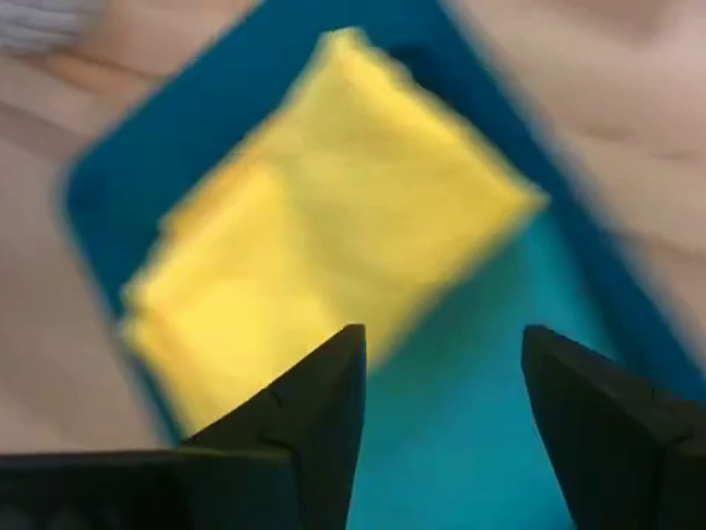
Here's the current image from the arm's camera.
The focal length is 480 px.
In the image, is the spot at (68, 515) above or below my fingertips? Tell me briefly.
In the image, the spot at (68, 515) is below the fingertips.
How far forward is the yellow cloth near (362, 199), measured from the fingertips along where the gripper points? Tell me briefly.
7.7 centimeters or so.
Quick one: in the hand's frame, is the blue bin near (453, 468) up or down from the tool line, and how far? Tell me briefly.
The gripper should go 11.2 centimeters down.
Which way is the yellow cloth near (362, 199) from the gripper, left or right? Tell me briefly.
The yellow cloth near (362, 199)? left.
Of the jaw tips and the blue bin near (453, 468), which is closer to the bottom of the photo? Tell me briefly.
The blue bin near (453, 468) is closer to the bottom edge than the jaw tips.
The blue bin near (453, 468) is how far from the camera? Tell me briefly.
Maybe 22.4 centimeters.
